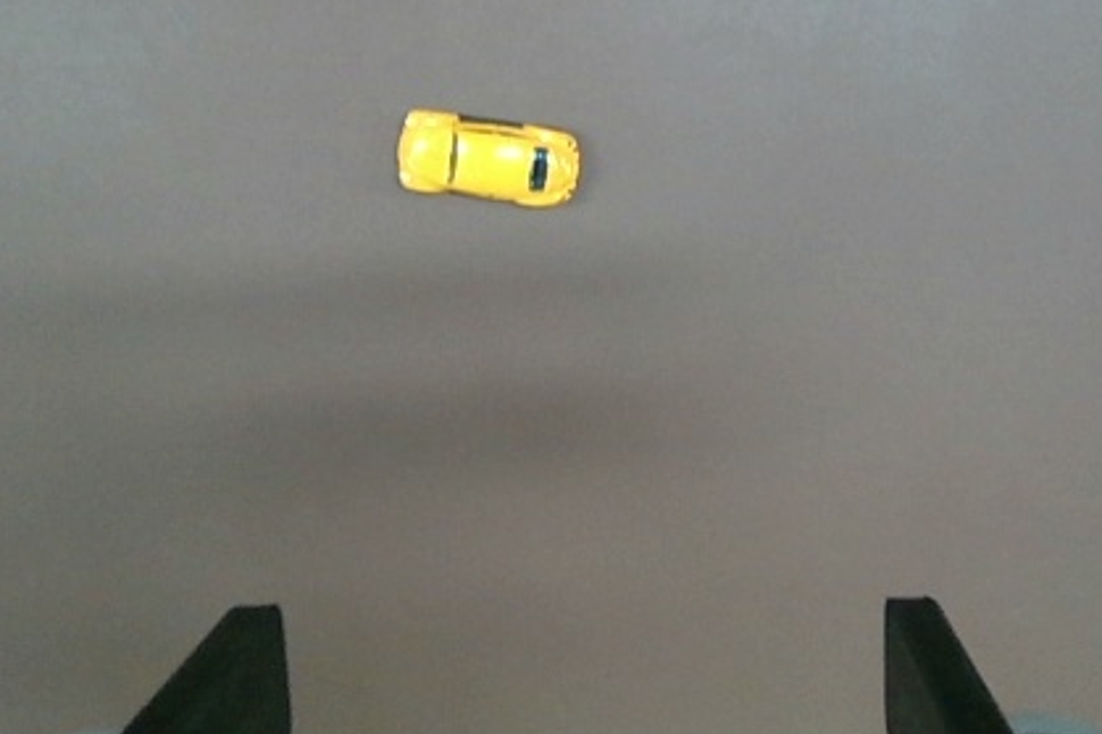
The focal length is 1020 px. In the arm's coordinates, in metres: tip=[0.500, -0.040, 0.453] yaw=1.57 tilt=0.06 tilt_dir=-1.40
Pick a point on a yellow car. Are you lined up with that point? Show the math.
Yellow car: pixel (485, 161)
Spot straight below the gripper: (674, 250)
Gap right in the image: about -0.104 m
Gap up in the image: about 0.056 m
Image right, in the arm's axes = (cos(yaw), sin(yaw)) = (cos(1.57), sin(1.57)) = (0.001, 1.000)
Image up, in the arm's axes = (-sin(yaw), cos(yaw)) = (-1.000, 0.001)
Move = gap right * image right + gap up * image up = -0.104 * (0.001, 1.000) + 0.056 * (-1.000, 0.001) = (-0.056, -0.104) m
New position = tip + move = (0.500, -0.040) + (-0.056, -0.104) = (0.444, -0.144) m
Length of the move = sqrt((-0.056)^2 + (-0.104)^2) = 0.118 m
Lined up (within 0.02 m)? 0.118 >= 0.02, so no
